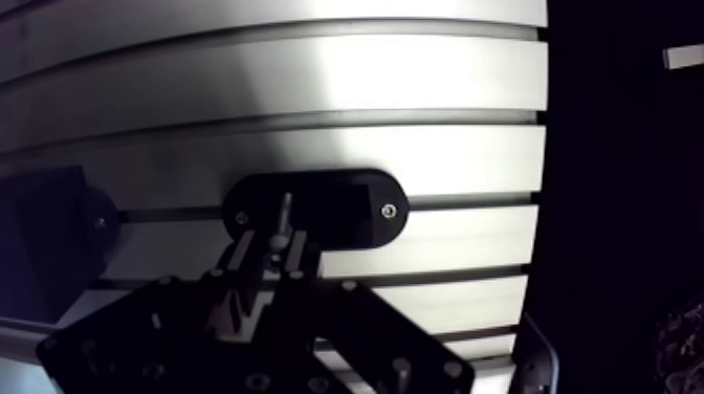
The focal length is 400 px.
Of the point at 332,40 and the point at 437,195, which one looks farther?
the point at 437,195

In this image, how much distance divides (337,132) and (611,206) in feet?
4.446

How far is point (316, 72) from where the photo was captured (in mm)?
203

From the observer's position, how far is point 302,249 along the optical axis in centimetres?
15.9

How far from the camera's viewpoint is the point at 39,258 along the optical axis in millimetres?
169

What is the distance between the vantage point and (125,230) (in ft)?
0.760

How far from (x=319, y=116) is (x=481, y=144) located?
3.65 inches

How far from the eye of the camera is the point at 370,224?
21.4 cm

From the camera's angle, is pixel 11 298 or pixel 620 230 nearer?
pixel 11 298

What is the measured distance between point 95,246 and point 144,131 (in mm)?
82

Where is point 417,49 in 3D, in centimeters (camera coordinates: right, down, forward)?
(3.7, -8.4, 20.0)

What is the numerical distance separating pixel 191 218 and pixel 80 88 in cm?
11.1

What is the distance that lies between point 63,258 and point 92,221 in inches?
1.36

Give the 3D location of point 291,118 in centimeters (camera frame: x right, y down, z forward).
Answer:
(-3.1, -4.9, 21.7)

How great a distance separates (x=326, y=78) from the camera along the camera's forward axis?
204 millimetres

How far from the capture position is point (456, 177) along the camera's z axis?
224 millimetres

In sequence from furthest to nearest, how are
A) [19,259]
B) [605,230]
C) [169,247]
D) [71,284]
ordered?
[605,230] > [169,247] > [71,284] > [19,259]

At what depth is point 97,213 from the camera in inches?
8.59

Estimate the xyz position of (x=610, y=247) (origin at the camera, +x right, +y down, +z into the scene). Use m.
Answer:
(0.974, 0.148, 1.256)

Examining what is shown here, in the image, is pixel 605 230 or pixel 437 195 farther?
pixel 605 230

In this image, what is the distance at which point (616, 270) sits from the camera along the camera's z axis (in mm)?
1309

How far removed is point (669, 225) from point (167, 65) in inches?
70.60

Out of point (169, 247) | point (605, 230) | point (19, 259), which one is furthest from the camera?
point (605, 230)
